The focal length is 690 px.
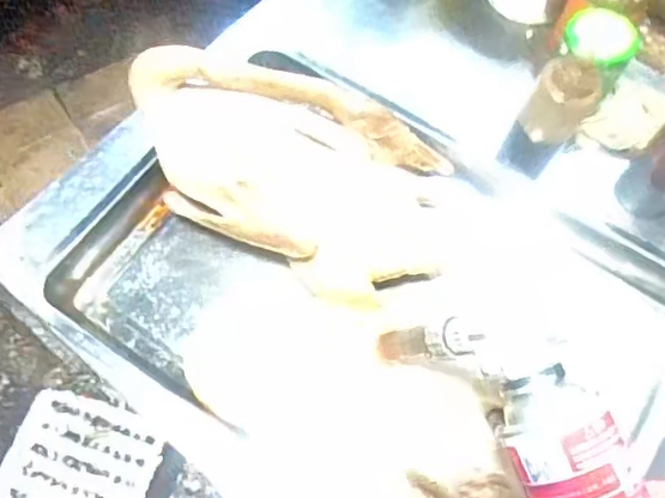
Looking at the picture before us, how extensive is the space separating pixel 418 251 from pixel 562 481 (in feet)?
1.12

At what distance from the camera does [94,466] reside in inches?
54.33

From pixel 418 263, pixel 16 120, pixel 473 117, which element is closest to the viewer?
pixel 418 263

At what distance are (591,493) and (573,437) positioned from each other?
0.103ft

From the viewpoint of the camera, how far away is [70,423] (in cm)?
141.8

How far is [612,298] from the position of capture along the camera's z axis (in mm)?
707

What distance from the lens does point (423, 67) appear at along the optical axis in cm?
86.4

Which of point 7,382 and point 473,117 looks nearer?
point 473,117

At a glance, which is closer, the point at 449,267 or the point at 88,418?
the point at 449,267

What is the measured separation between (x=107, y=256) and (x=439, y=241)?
1.131ft

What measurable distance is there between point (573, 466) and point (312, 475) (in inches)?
40.45

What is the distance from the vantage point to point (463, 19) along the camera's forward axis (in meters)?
0.86

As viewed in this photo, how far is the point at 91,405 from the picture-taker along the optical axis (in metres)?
1.43

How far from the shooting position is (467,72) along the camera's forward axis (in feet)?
2.80

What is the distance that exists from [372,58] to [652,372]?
0.48 metres

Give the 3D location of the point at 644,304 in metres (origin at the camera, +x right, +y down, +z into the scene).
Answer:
(0.310, 0.055, 0.698)

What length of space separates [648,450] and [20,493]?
118.3cm

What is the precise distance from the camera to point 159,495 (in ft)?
4.45

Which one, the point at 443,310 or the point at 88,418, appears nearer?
the point at 443,310

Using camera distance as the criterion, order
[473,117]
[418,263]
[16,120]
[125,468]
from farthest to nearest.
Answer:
[16,120] → [125,468] → [473,117] → [418,263]

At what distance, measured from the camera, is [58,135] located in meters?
1.69

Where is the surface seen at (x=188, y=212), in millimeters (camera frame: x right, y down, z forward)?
(-142, -36, 682)

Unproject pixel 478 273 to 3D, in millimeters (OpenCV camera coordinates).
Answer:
(152, 26, 729)
